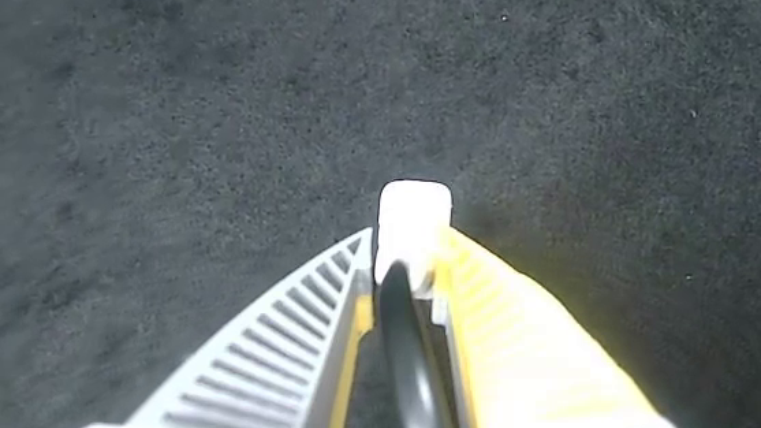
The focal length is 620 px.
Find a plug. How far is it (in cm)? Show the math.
Pixel: (411, 207)
Endpoints: (409, 272), (417, 181)
Size in pixels = √((417 − 409)² + (272 − 181)²) = 91 px
Actual size ≈ 2.0 cm
Depth = focal length × actual size ÷ size in pixels = 620 × 2.0 ÷ 91 = 13.6 cm
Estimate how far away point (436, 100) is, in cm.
17.7
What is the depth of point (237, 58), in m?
0.18
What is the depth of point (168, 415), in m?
0.08
